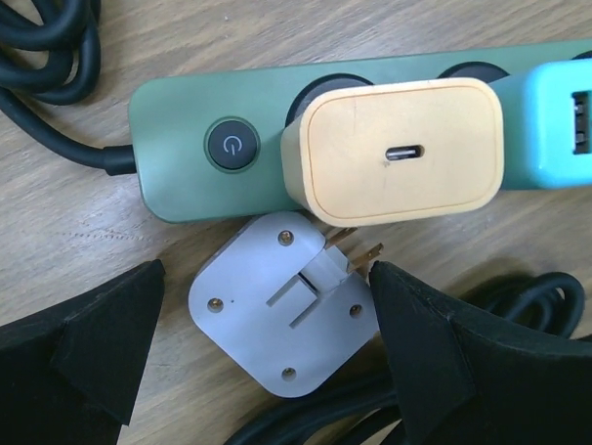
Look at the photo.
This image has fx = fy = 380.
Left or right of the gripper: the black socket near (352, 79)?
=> right
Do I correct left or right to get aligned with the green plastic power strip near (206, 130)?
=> left
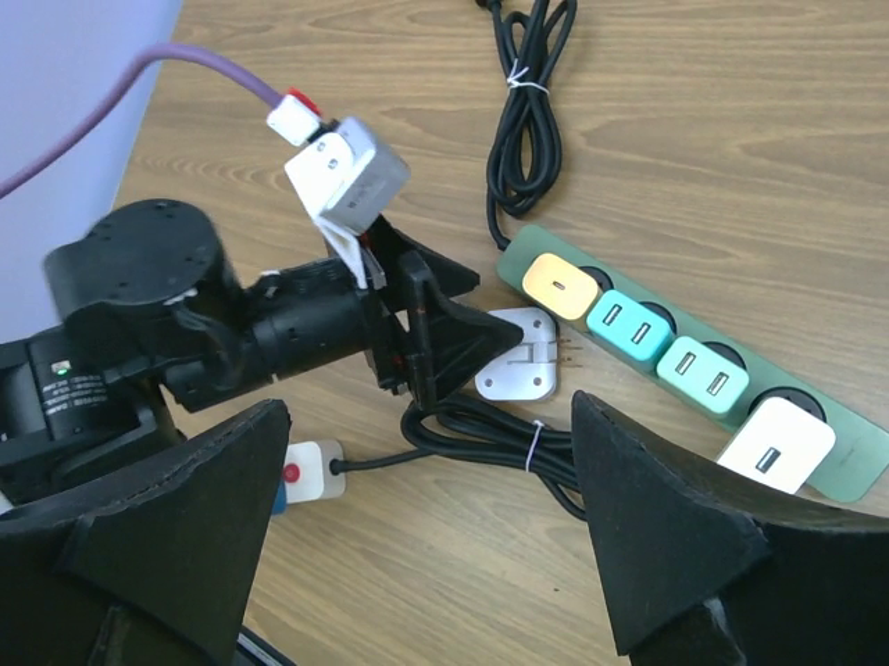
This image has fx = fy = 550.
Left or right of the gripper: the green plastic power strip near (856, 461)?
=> right
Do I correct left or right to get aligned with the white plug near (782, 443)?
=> right
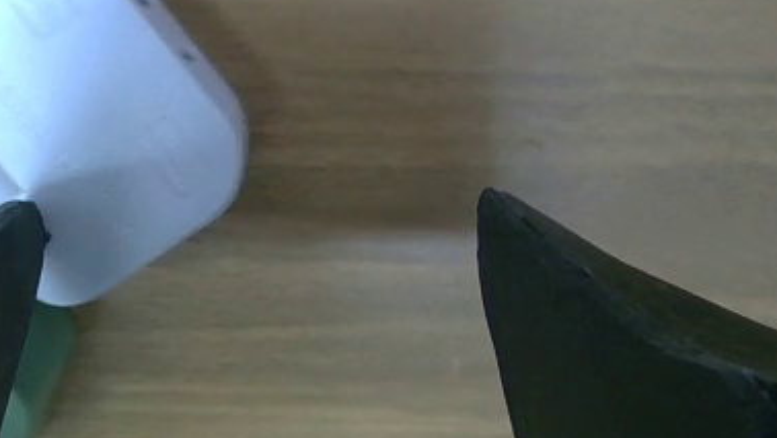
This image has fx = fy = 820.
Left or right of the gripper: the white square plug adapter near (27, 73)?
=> left
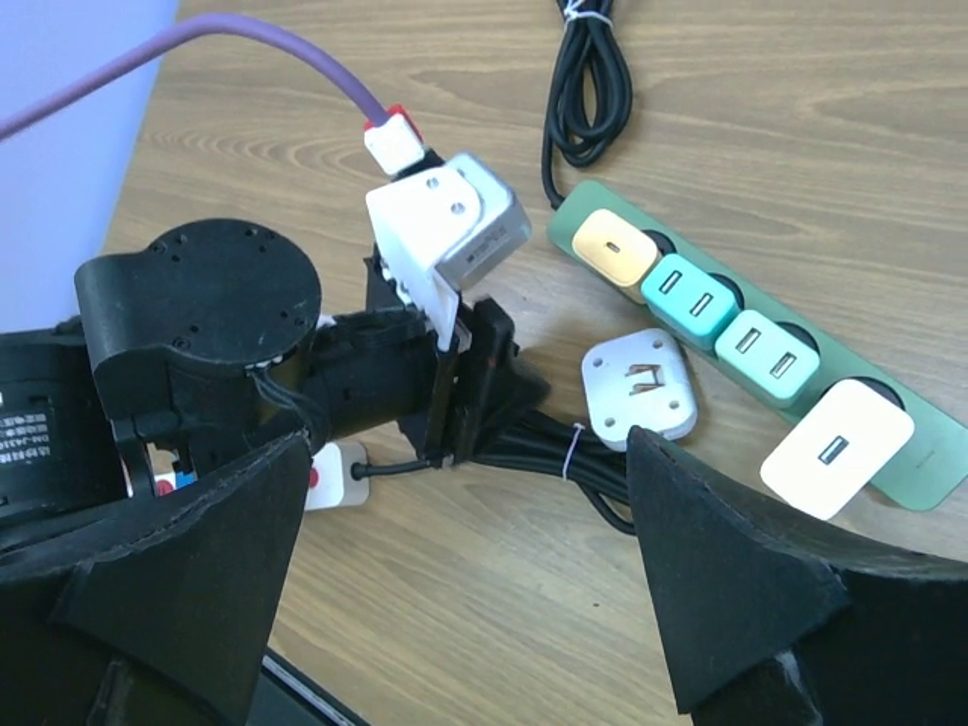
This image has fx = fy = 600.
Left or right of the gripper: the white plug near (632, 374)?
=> right
